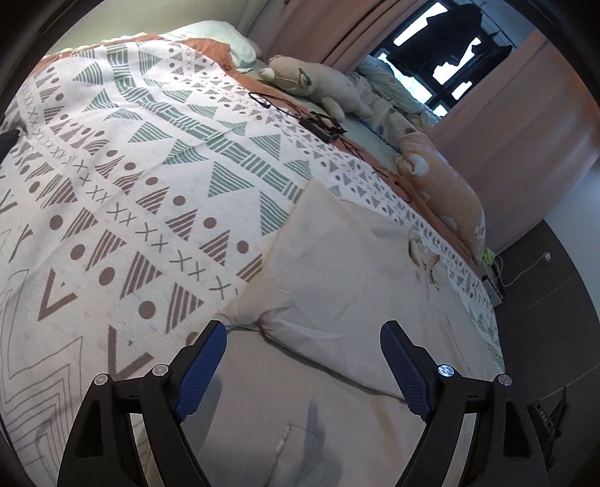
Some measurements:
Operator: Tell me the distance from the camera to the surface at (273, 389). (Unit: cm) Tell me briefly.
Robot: That's 17.0 centimetres.
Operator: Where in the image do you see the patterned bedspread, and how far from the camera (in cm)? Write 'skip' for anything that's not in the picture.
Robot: (124, 180), 19.1 centimetres
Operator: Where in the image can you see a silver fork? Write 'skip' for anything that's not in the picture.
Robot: skip
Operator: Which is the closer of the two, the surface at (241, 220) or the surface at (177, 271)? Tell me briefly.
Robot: The surface at (177, 271), I think.
